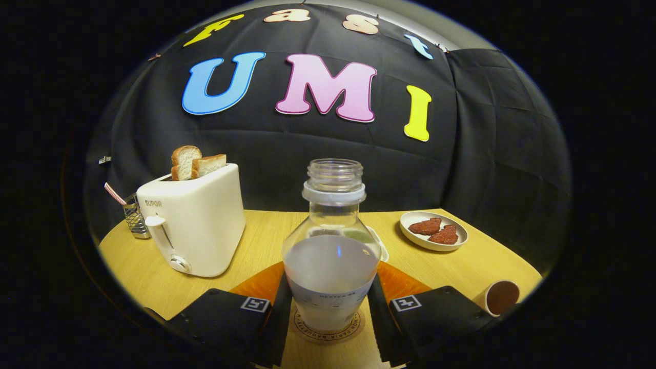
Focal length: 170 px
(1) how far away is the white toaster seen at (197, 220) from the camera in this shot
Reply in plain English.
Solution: The distance between the lens and the white toaster seen at (197, 220) is 147 mm.
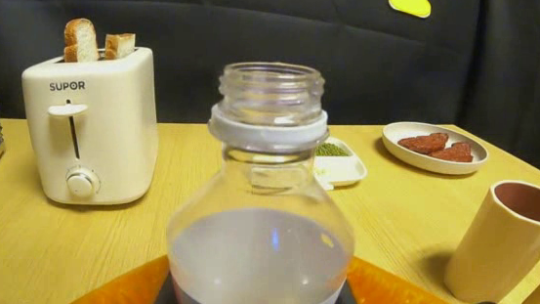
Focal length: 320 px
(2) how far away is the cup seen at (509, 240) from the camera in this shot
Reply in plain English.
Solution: The distance between the lens and the cup seen at (509, 240) is 175 mm.
